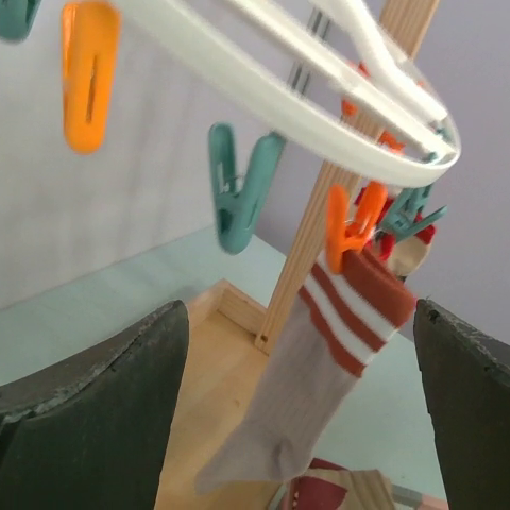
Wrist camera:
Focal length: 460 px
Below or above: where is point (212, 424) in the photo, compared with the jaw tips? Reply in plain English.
In the photo, point (212, 424) is below the jaw tips.
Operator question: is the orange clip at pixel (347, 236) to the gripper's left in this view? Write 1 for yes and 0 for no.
0
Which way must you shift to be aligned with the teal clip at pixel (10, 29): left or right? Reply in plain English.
To line up with the teal clip at pixel (10, 29), the gripper must shift left.
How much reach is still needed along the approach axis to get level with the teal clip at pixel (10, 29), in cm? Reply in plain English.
Ignoring sideways offset, the teal clip at pixel (10, 29) is ahead of the fingertips along the tool axis by 9.5 centimeters.
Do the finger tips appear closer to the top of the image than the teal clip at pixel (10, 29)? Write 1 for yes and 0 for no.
0.
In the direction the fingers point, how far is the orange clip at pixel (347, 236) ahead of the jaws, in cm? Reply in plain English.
The gripper's remaining advance to be level with the orange clip at pixel (347, 236) is 8.6 centimeters.
